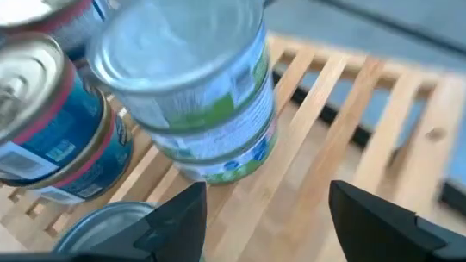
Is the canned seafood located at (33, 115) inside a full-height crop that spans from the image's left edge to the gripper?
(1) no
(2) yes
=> 2
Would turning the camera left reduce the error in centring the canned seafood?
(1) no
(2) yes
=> 2
